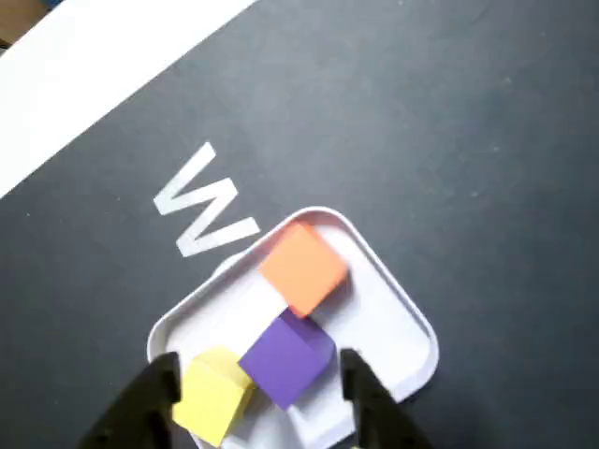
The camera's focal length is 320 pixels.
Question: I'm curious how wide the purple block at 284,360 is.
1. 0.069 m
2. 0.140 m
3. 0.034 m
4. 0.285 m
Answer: 3

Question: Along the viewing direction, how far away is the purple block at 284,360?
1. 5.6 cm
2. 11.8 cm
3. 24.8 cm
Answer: 2

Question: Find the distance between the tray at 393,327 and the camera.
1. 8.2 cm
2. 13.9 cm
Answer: 2

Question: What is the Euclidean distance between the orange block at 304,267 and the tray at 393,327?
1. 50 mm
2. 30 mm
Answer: 1

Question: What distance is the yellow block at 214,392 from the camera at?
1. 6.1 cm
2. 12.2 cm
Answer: 2

